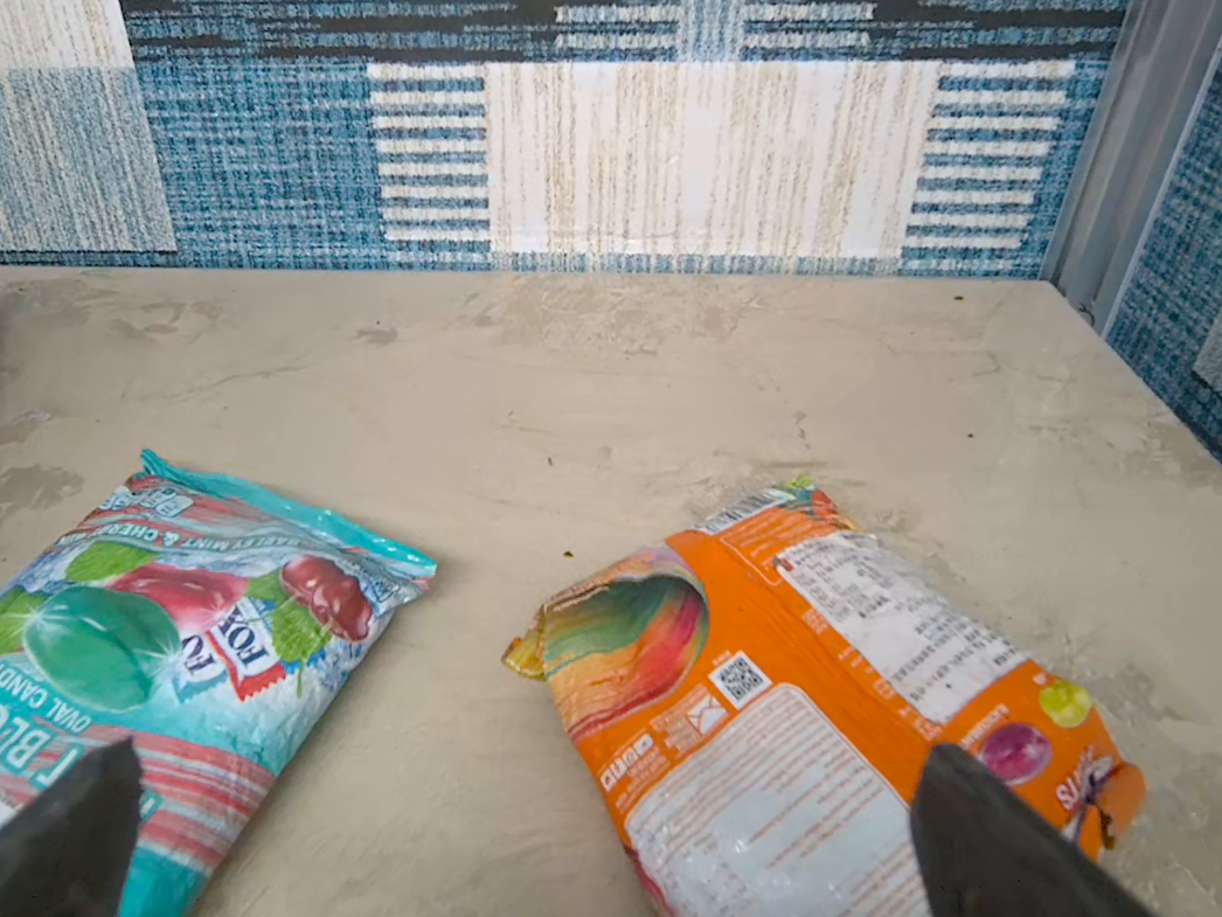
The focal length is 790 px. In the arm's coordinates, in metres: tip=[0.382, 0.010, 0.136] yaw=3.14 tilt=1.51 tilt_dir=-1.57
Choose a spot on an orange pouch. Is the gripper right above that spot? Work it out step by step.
Orange pouch: at (759, 669)
Going straight down, the gripper lands: below the image
Offset right in the image: about 0.063 m
Offset up in the image: about 0.085 m
Image right, in the arm's axes = (cos(yaw), sin(yaw)) = (cos(3.14), sin(3.14)) = (-1.000, 0.002)
Image up, in the arm's axes = (-sin(yaw), cos(yaw)) = (-0.002, -1.000)
Move = offset right * image right + offset up * image up = 0.063 * (-1.000, 0.002) + 0.085 * (-0.002, -1.000) = (-0.063, -0.085) m
Target = tip + move = (0.382, 0.010) + (-0.063, -0.085) = (0.319, -0.075) m
Length of the move = sqrt((-0.063)^2 + (-0.085)^2) = 0.106 m
Lined up (within 0.02 m)? 0.106 >= 0.02, so no
